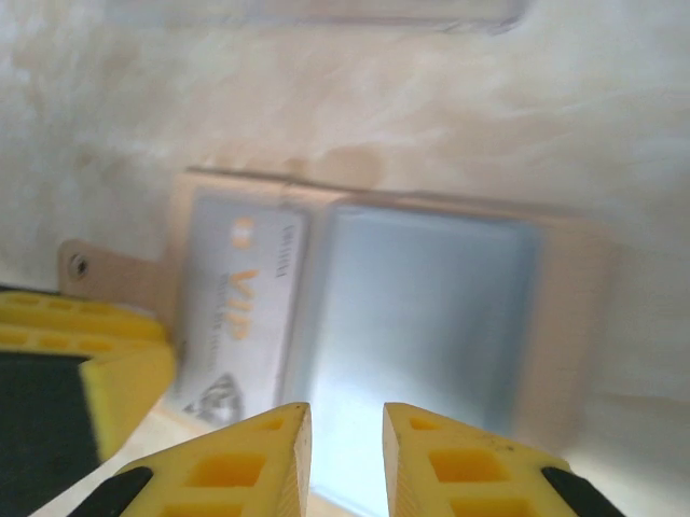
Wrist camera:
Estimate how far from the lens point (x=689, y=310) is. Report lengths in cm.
10.2 cm
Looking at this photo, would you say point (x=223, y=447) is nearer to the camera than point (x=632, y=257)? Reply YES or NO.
YES
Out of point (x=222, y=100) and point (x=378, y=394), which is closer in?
Point (x=378, y=394)
